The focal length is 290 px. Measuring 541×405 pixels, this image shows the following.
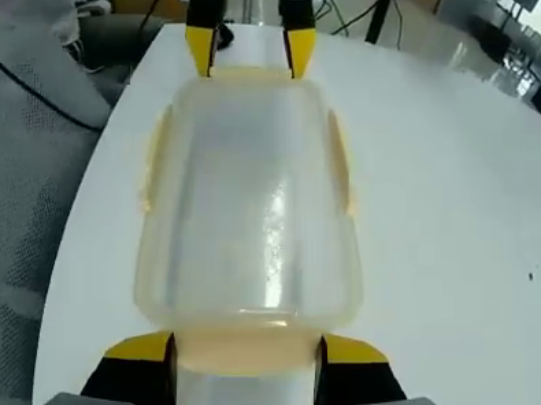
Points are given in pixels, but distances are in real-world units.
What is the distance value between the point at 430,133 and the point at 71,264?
48.5 centimetres

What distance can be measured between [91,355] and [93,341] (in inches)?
0.51

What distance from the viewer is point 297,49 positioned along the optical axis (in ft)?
0.615

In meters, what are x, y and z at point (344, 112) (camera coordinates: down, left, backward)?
(-0.120, -0.102, -0.370)

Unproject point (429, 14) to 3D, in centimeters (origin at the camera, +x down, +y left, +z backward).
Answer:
(-271.5, -244.6, -311.4)

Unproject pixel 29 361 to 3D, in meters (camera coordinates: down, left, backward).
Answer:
(0.163, 0.229, -0.175)

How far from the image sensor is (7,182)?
20.2cm

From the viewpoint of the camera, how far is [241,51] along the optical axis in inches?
16.76

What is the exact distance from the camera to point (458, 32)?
2998 millimetres

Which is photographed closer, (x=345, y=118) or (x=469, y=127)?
(x=345, y=118)

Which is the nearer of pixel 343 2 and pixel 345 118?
pixel 345 118

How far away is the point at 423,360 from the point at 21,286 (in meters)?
0.402

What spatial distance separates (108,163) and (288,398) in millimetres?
294

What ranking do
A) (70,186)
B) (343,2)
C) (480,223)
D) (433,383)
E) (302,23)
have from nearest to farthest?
1. (302,23)
2. (433,383)
3. (70,186)
4. (480,223)
5. (343,2)

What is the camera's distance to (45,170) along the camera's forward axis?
250mm

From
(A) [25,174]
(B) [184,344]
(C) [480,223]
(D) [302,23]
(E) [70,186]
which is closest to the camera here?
(B) [184,344]

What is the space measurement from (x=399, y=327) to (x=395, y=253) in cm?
7.5

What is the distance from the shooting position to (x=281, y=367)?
0.110 meters

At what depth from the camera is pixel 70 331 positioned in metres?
0.188

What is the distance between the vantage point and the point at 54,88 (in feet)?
0.816

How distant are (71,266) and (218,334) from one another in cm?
19.5

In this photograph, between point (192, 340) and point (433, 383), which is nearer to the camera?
point (192, 340)

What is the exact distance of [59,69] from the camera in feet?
0.820
